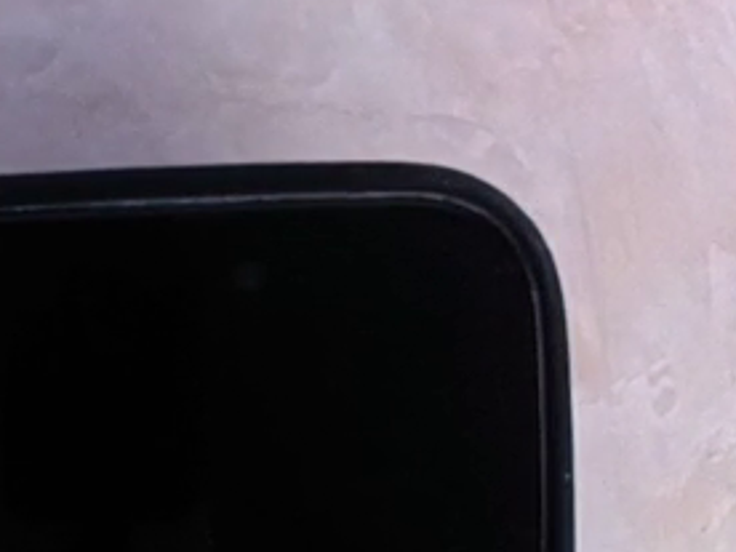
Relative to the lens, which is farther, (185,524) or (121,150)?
(121,150)

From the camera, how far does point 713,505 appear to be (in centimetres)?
16.7

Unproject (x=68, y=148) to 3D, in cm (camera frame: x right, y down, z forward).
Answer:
(-3.8, -1.7, 11.6)

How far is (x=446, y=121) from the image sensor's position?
0.151m

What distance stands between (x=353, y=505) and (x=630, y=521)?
0.304 feet

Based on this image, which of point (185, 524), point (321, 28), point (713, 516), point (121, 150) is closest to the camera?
point (185, 524)

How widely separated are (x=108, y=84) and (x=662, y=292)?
0.346 ft

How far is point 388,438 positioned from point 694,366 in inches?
4.30

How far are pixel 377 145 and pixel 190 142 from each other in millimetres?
30

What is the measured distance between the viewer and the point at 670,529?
160 mm

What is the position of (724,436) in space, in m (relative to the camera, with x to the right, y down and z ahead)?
(0.069, 0.030, 0.172)

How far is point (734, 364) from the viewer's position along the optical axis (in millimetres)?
178

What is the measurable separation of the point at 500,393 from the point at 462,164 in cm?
7.3

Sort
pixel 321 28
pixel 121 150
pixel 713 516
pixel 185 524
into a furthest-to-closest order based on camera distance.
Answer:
pixel 713 516 > pixel 321 28 > pixel 121 150 > pixel 185 524

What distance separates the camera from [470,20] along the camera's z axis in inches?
6.25

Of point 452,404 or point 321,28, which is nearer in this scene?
point 452,404

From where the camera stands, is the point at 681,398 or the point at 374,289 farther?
the point at 681,398

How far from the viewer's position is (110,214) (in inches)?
2.95

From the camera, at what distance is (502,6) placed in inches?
6.44

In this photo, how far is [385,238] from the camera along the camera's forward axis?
82 mm

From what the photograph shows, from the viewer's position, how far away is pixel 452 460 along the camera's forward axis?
81mm

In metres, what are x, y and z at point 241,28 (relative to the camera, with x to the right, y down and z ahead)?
(-0.018, -0.036, 0.134)

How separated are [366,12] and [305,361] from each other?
3.34 inches
